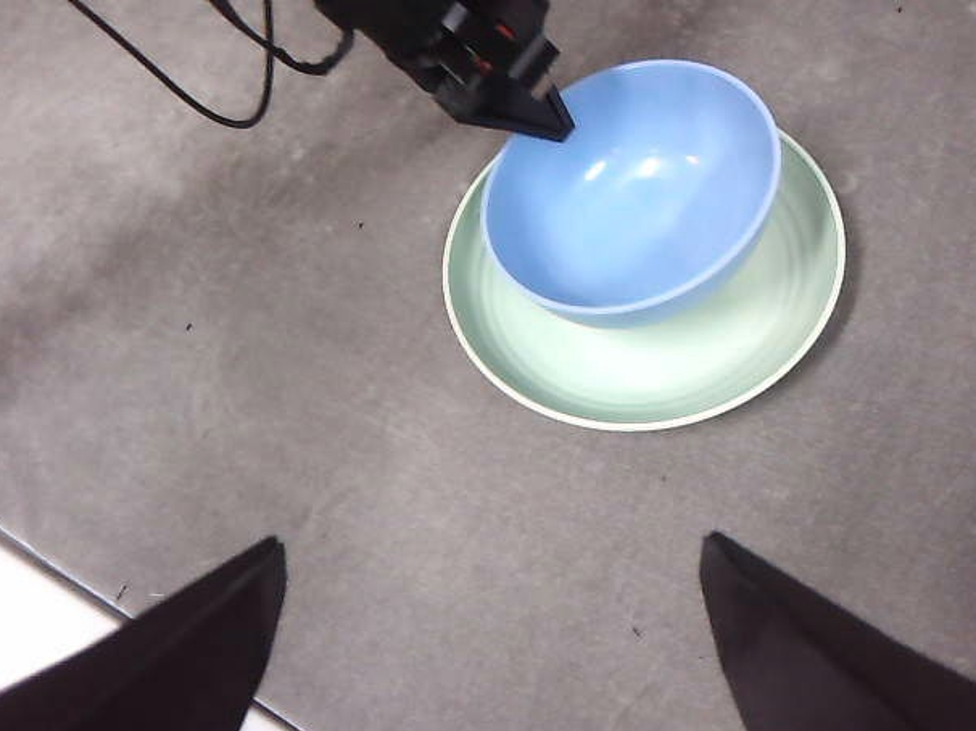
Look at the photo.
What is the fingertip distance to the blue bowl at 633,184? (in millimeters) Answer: About 313 millimeters.
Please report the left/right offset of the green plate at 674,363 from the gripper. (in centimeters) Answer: 9 centimeters to the right.
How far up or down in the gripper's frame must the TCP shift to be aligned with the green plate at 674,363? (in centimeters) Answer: 5 centimeters down.
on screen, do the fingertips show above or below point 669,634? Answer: Above.
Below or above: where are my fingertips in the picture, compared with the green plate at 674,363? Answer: Below.
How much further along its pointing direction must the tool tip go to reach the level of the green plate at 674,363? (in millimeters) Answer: About 236 millimeters.
